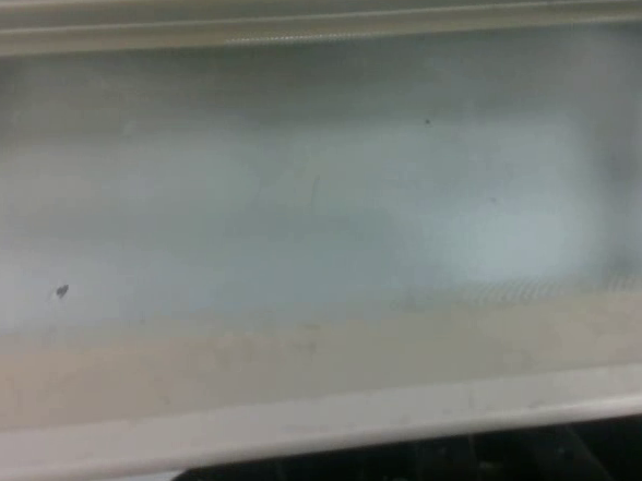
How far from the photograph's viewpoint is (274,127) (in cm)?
33.0

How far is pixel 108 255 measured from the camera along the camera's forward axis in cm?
30.5

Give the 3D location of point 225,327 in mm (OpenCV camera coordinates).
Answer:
(-43, 39, 296)

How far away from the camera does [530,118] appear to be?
33.9 cm

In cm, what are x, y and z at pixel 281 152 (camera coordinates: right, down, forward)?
(-2.0, -4.4, 32.6)

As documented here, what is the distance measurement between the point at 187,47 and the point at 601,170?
218 mm

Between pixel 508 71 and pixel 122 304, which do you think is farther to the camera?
pixel 508 71

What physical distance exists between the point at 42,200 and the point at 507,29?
253mm

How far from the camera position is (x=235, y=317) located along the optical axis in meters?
0.299

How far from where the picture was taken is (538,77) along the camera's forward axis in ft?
1.139

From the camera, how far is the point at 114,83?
0.333 metres

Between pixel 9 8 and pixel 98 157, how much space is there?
0.075 metres

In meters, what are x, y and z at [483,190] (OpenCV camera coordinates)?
(0.080, -0.025, 0.325)

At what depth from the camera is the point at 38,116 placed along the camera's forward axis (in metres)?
0.325

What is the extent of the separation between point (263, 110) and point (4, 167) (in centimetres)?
12.5

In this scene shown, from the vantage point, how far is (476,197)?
323 mm

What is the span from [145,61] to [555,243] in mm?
223

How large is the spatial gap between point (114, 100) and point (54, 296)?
0.331 feet

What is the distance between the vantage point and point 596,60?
1.156 feet

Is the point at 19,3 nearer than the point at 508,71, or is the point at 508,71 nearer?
the point at 19,3
